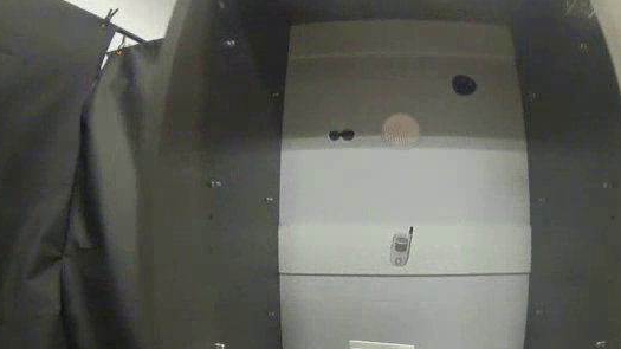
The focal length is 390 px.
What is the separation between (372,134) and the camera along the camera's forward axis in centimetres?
53.0

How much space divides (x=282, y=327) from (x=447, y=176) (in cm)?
32.0

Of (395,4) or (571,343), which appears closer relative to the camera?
(571,343)

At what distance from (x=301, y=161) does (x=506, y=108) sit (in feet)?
1.006

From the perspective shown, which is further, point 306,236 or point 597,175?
point 306,236

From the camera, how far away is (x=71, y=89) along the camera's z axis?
0.967 m

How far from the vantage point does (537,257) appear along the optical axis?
0.411 metres

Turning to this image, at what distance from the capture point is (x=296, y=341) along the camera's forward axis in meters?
0.471

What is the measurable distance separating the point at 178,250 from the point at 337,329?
0.954 feet

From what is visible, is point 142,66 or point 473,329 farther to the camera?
point 142,66

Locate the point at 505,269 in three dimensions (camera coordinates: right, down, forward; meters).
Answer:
(0.249, 0.132, 0.437)

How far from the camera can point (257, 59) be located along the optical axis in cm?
45.0

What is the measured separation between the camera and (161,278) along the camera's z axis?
0.777 ft

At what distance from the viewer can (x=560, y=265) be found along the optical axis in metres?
0.342

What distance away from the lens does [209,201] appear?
1.061ft

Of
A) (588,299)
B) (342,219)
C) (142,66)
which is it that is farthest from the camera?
(142,66)

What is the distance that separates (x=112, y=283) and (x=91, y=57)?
2.623 feet

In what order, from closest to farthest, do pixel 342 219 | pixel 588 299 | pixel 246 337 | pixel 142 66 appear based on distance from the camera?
pixel 588 299 < pixel 246 337 < pixel 342 219 < pixel 142 66

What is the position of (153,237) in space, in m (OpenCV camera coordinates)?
(-0.103, 0.042, 0.236)

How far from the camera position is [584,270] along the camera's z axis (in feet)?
0.925

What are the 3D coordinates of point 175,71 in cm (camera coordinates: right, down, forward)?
(-10.1, -9.1, 26.9)

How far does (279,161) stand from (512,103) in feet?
1.136

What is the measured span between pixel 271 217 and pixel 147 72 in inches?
33.96
